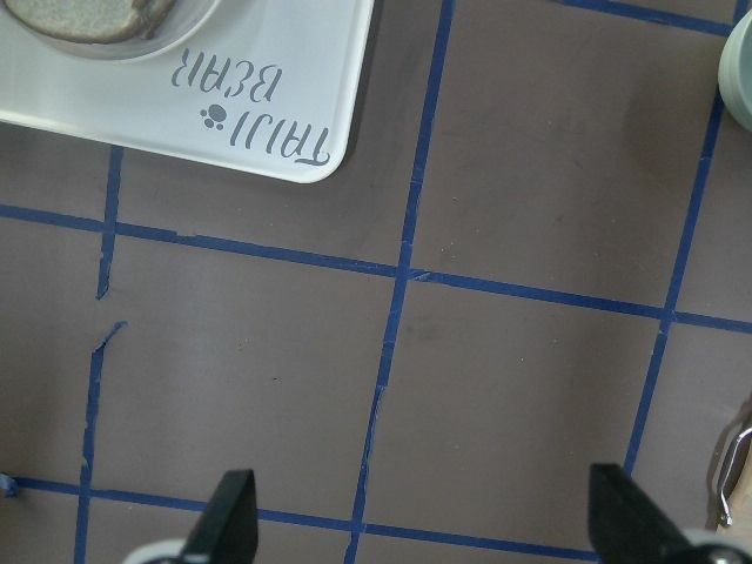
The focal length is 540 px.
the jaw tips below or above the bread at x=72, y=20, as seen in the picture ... Below.
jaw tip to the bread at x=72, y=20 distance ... 439 mm.
